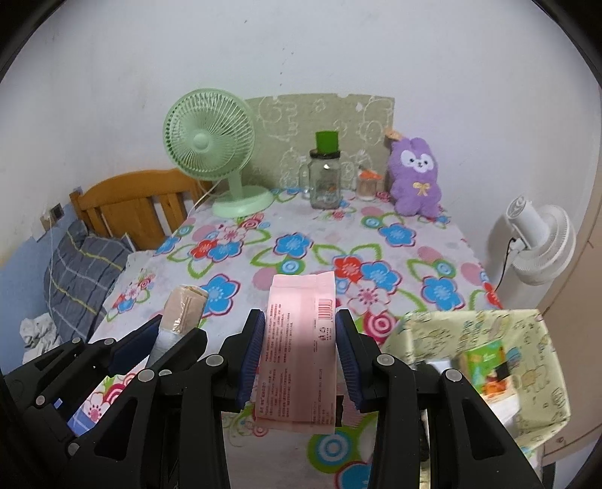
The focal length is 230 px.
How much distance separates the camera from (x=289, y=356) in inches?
4.27

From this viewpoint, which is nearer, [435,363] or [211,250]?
[435,363]

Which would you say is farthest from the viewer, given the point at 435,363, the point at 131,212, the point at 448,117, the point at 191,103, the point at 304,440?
the point at 131,212

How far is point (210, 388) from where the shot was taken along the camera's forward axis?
6.3 centimetres

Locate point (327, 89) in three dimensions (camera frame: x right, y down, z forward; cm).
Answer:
(7.4, -43.7, 48.4)

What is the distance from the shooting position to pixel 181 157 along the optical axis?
42.8cm

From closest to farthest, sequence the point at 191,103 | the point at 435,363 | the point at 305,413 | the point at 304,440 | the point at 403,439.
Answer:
the point at 403,439, the point at 305,413, the point at 304,440, the point at 435,363, the point at 191,103

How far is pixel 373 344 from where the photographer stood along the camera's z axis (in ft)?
0.291

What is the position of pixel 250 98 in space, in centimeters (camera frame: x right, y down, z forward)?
(-13.4, -44.2, 52.2)

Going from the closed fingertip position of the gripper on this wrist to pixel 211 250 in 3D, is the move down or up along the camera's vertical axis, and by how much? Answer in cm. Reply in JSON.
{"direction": "up", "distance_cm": 5.1}

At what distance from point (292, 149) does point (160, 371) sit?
636mm

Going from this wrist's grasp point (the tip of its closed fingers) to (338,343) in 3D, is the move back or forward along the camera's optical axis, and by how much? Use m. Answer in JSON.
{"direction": "back", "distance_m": 0.023}

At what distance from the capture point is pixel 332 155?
474 mm

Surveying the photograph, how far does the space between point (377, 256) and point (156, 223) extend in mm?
851

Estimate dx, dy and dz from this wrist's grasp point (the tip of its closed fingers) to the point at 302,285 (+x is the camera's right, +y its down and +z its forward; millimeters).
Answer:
(1, -20, 6)

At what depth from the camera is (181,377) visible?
0.226 ft

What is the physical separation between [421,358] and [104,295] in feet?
3.162

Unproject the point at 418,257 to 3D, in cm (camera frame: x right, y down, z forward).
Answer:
(22.4, 0.0, 39.4)

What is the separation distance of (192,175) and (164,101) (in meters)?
0.368

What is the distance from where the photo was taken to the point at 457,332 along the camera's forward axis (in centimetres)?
18.5

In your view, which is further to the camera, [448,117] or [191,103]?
[448,117]

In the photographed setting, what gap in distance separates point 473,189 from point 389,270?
1.649 ft

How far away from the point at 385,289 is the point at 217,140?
1.352 feet

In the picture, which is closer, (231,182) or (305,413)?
(305,413)

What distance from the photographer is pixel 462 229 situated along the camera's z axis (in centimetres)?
65.4

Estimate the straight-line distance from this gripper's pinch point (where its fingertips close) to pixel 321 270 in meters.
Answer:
0.259

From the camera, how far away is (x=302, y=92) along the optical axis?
49.8 centimetres
